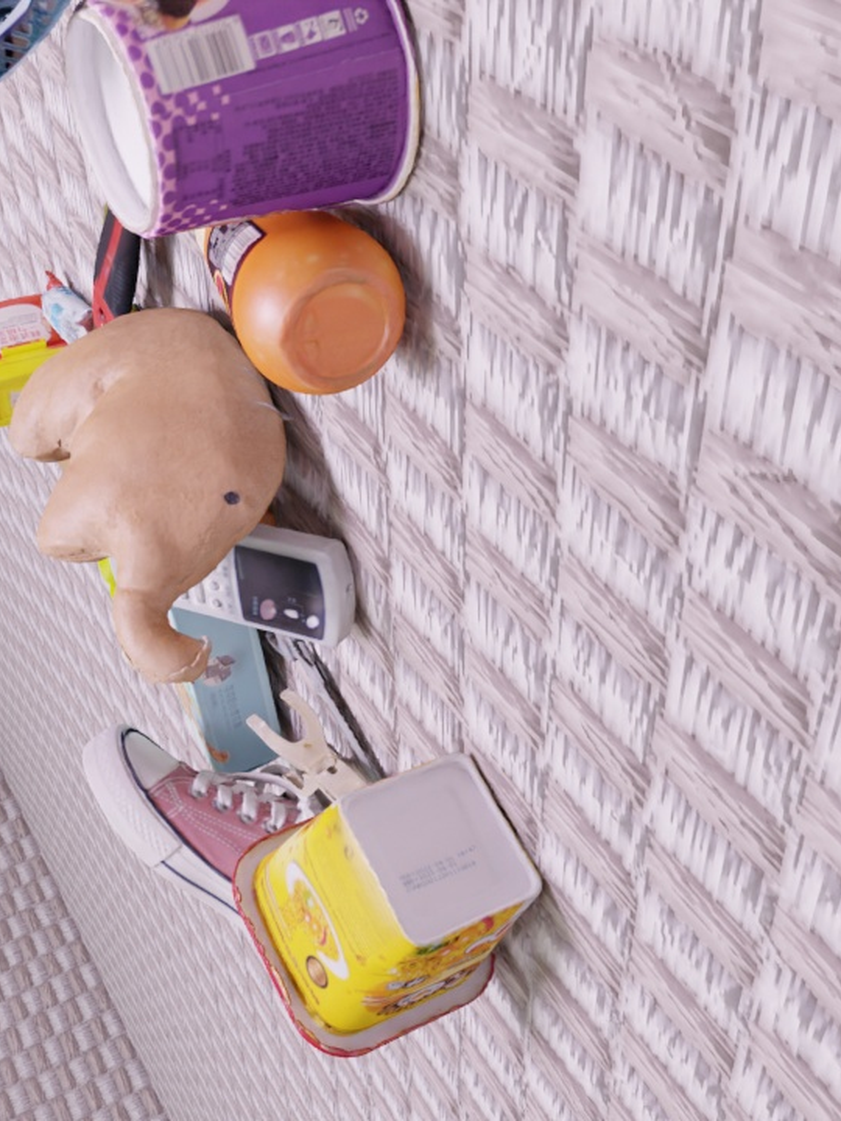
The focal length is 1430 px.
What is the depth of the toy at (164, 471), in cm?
72.2
